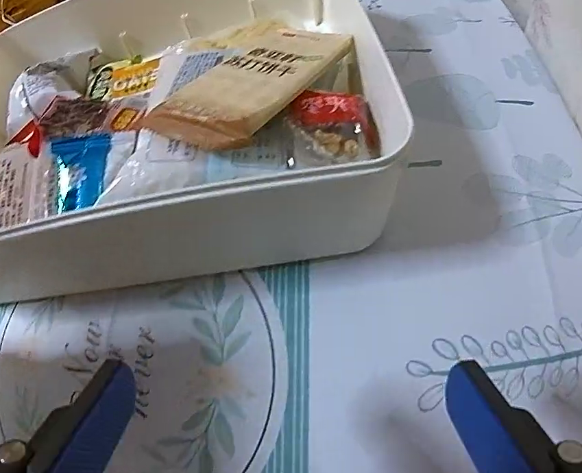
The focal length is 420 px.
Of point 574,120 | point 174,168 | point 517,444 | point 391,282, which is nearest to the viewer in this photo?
point 517,444

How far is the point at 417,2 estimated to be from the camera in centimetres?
35.2

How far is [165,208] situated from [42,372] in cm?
15.7

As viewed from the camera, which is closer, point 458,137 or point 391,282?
point 391,282

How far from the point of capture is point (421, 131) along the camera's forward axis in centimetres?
27.3

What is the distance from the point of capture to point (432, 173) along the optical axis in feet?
0.84

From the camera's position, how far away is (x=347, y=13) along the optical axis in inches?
9.57

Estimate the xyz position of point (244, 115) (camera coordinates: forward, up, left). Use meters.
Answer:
(0.189, 0.056, 0.021)

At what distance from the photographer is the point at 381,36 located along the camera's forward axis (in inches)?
12.92

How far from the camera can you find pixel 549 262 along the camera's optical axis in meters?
0.22

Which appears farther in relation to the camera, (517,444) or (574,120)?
(574,120)

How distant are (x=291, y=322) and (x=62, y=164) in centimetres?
15.5

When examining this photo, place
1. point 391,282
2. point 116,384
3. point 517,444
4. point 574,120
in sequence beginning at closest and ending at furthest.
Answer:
point 517,444, point 116,384, point 391,282, point 574,120

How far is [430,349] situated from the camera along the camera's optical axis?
0.677ft

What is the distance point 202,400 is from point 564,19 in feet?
1.20

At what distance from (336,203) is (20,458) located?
0.483ft

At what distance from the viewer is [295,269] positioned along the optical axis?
0.24 metres

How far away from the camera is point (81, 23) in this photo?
0.31m

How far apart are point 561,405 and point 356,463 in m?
0.12

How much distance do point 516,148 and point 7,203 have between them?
340 mm

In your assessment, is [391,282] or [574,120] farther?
[574,120]

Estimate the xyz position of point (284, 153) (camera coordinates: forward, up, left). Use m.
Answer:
(0.199, 0.040, 0.003)

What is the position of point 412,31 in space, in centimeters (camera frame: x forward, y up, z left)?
(32.8, 17.9, -10.6)
